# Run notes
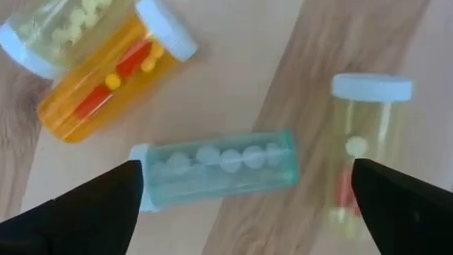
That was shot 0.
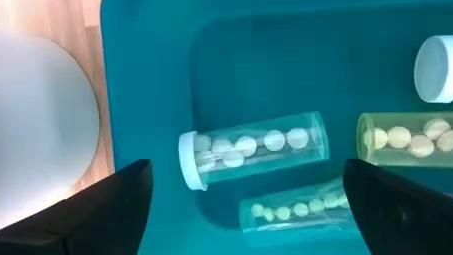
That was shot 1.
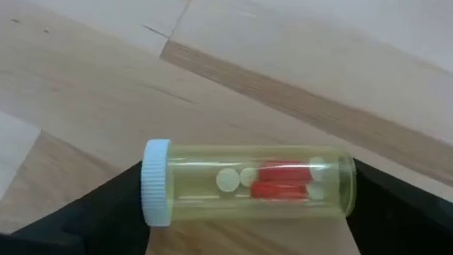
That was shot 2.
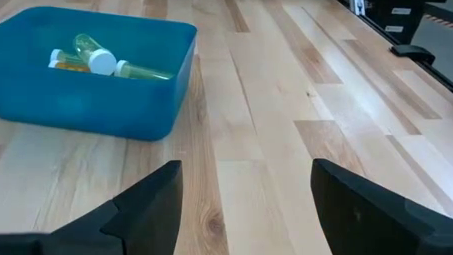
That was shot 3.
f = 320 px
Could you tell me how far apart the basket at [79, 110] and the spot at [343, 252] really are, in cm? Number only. 25
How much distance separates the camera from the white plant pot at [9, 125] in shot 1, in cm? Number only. 11
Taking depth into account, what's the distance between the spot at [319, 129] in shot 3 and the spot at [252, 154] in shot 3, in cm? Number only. 8
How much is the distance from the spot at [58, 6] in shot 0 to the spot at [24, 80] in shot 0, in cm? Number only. 4
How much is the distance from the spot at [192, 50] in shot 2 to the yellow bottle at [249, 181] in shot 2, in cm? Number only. 6
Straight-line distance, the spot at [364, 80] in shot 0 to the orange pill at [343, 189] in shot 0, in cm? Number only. 5
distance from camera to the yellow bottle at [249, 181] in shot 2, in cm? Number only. 9
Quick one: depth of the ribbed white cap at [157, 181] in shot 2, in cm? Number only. 9
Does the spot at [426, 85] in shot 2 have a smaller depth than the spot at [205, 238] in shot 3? yes
